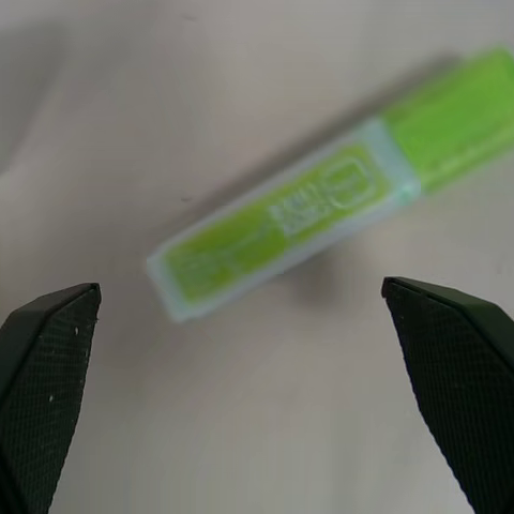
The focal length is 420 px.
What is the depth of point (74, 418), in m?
0.085
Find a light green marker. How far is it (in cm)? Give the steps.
Pixel: (344, 202)
Endpoints: (322, 146), (366, 224)
Size in the image = sqrt((366 - 322)^2 + (224 - 146)^2) = 90 px
True size: about 2.3 cm
Distance = focal length * true size / size in the image = 420 * 2.3 / 90 = 10.7 cm
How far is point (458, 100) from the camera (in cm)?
9.9
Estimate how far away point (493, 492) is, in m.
0.065
